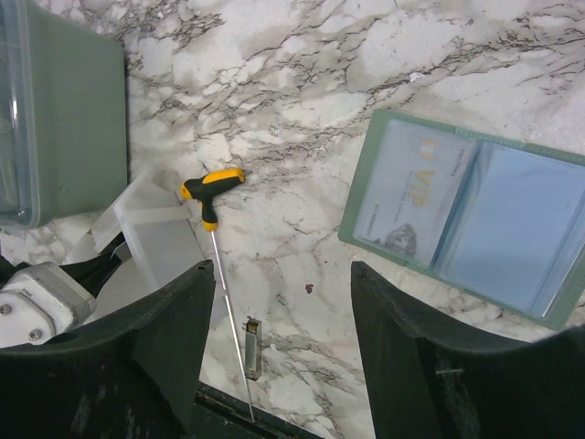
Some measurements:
* **the pale VIP card at (421, 164) distance from viewpoint (inches):** 9.7
* **the sage-green card holder at (478, 210) range from camera (inches):** 9.4
* **object width the pale VIP card at (421, 164) (inches):** 2.3
* **longest side of the pale VIP card at (421, 164) (inches):** 3.6
* **point-to-point distance the sage-green card holder at (478, 210)–the pale VIP card at (421, 164) (inches):** 1.9
